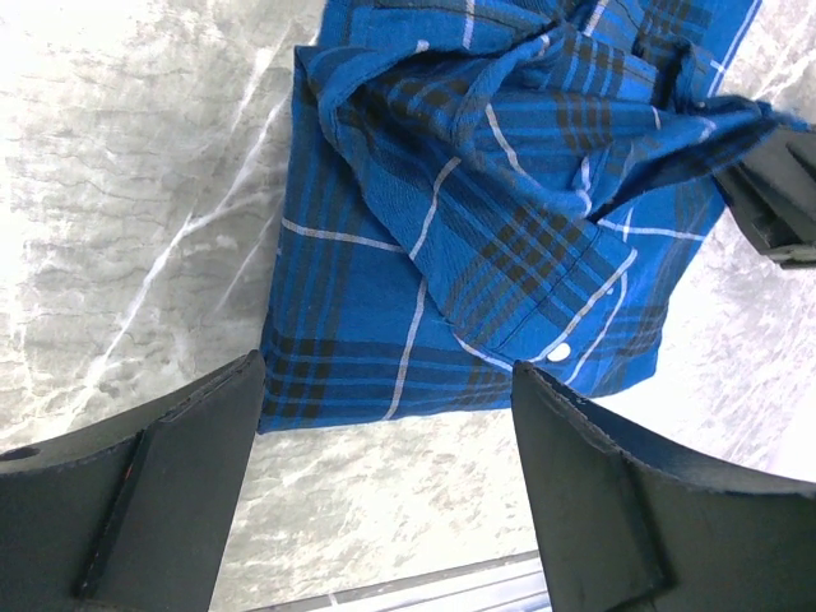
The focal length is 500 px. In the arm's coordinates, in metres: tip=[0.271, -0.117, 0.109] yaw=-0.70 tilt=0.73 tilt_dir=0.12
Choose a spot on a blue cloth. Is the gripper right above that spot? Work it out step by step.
Blue cloth: pixel (502, 196)
Where the gripper would land: (305, 299)
Gap right in the image ≈ 0.086 m
Gap up in the image ≈ 0.038 m
Image right, in the arm's axes = (cos(yaw), sin(yaw)) = (cos(-0.70), sin(-0.70)) = (0.765, -0.644)
Image up, in the arm's axes = (-sin(yaw), cos(yaw)) = (0.644, 0.765)
Move = gap right × image right + gap up × image up = 0.086 × (0.765, -0.644) + 0.038 × (0.644, 0.765) = (0.090, -0.026) m
Goal = tip + move = (0.271, -0.117) + (0.090, -0.026) = (0.361, -0.143) m
Length of the move = √(0.090² + (-0.026)²) = 0.094 m
Lined up (within 0.02 m)? 0.094 ≥ 0.02, so no
